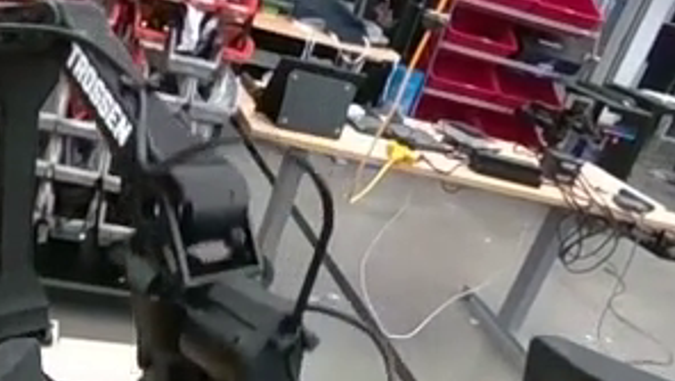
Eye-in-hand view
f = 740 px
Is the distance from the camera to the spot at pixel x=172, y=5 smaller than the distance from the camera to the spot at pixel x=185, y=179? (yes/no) No.
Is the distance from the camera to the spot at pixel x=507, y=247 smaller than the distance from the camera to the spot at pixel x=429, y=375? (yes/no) No.
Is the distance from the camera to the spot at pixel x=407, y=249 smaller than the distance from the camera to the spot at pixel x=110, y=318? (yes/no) No.
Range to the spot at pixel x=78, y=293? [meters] 2.4
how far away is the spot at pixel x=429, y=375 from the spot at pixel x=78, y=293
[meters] 1.3
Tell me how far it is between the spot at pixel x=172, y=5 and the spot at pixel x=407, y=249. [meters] 2.2
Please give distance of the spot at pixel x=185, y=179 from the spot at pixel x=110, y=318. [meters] 2.0
